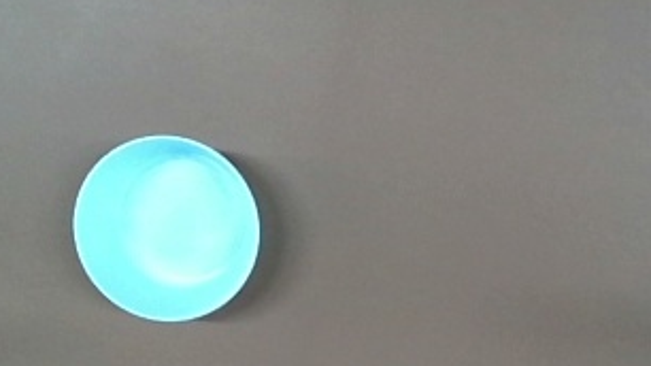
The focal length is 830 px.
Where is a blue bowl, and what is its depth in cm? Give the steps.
Pixel: (167, 215)
Edge pixels: (75, 228), (258, 228)
Span in pixels = 258 - 75 = 183 px
Actual span: about 12.0 cm
Distance from the camera = focal length * actual span / span in pixels = 830 * 12.0 / 183 = 54.4 cm
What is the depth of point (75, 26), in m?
0.55
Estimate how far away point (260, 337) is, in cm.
57.6
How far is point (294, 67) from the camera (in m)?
0.55
